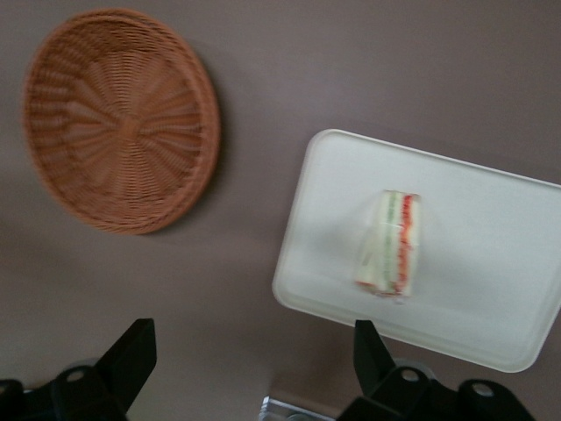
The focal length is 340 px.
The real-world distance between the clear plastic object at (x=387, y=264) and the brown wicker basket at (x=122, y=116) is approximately 421 mm.
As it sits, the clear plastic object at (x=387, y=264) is 97 mm tall.
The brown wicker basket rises 60 mm from the tabletop.
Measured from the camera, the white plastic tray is 468 mm away.
